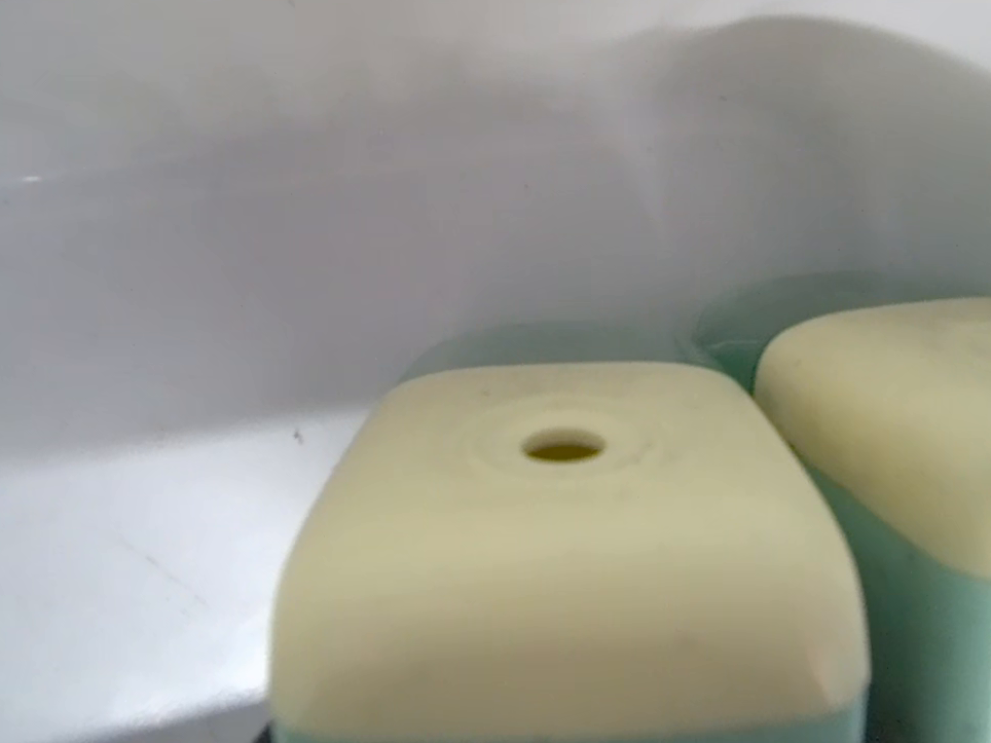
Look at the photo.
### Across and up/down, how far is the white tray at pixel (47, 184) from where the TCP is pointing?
8.5 centimeters left; 5.4 centimeters up

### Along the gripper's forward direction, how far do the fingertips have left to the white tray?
about 4.6 centimeters

